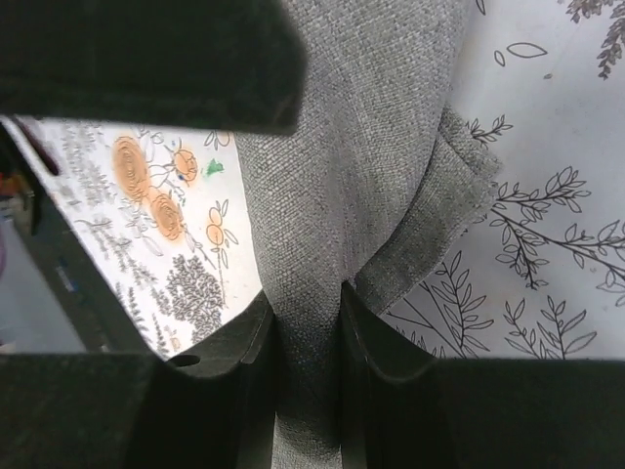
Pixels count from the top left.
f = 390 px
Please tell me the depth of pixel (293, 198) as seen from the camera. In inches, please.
4.0 inches
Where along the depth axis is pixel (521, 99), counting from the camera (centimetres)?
10.1 centimetres
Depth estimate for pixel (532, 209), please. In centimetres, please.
10.6 centimetres
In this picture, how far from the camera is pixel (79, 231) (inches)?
12.1 inches
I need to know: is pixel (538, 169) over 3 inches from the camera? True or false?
true
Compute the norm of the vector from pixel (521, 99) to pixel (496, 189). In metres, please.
0.025 metres
